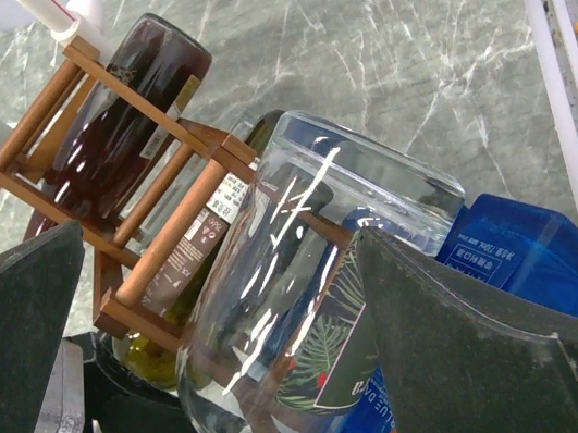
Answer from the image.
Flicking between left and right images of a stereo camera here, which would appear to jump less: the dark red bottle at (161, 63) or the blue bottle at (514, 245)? the dark red bottle
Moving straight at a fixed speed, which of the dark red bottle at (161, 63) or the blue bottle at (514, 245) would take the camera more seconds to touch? the dark red bottle
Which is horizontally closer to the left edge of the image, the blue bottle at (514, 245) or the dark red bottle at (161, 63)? the dark red bottle
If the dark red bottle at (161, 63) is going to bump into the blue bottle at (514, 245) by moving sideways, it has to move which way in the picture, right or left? right
